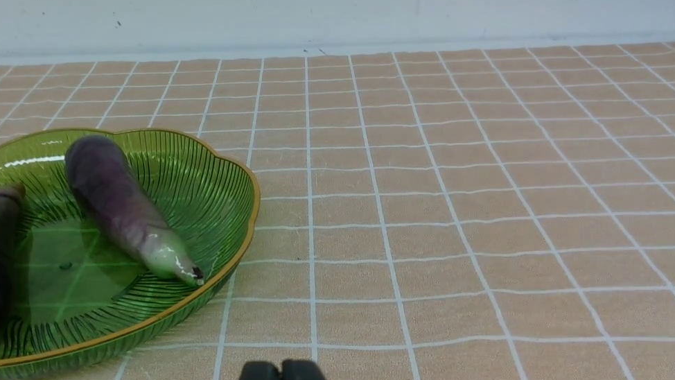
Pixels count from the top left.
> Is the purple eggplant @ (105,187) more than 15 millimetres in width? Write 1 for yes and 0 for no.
1
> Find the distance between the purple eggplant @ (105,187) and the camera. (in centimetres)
39.4 centimetres
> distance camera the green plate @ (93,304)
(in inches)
14.4 inches
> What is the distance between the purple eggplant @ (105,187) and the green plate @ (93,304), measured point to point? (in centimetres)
7.6 centimetres
